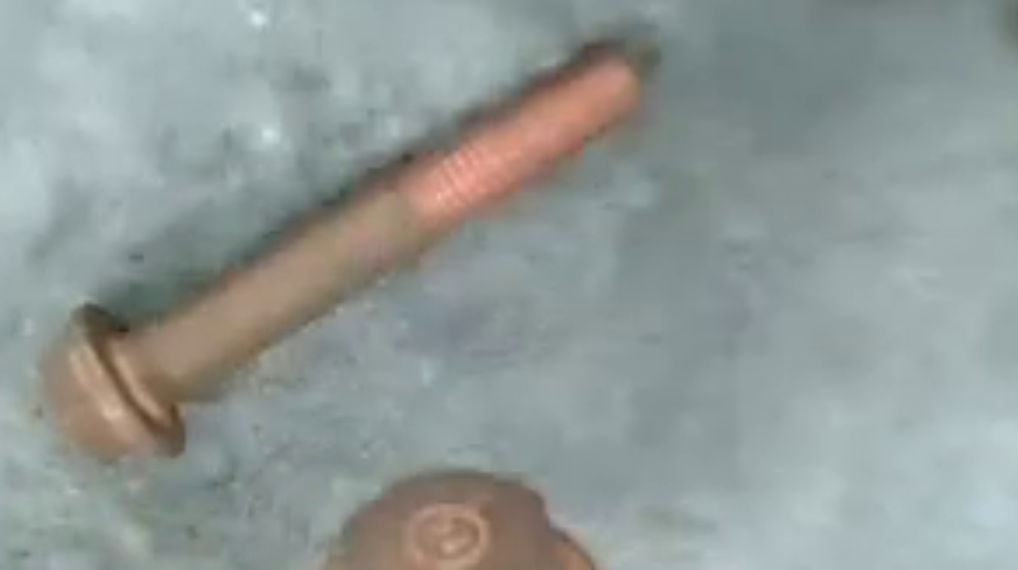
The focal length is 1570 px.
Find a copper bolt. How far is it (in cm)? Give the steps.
Location: (117, 386)
Edges: (58, 415), (597, 139)
Size in pixels = √((597 − 58)² + (415 − 139)²) = 606 px
Actual size ≈ 6.9 cm
Depth = focal length × actual size / size in pixels = 1570 × 6.9 / 606 = 17.9 cm
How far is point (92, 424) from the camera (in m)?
0.179
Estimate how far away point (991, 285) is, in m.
0.196
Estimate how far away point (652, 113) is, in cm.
18.4
